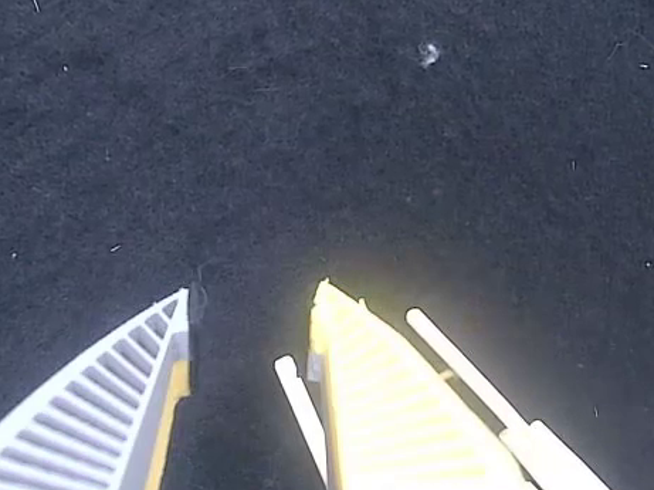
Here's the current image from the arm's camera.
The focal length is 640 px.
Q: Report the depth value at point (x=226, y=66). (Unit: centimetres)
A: 20.4 cm
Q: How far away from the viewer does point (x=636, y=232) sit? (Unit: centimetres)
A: 25.0 cm
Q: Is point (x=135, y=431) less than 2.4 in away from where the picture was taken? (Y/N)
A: N
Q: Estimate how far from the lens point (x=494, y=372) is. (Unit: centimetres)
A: 21.4 cm
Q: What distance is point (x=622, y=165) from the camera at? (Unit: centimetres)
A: 25.6 cm
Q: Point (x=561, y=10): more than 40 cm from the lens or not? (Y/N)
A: N
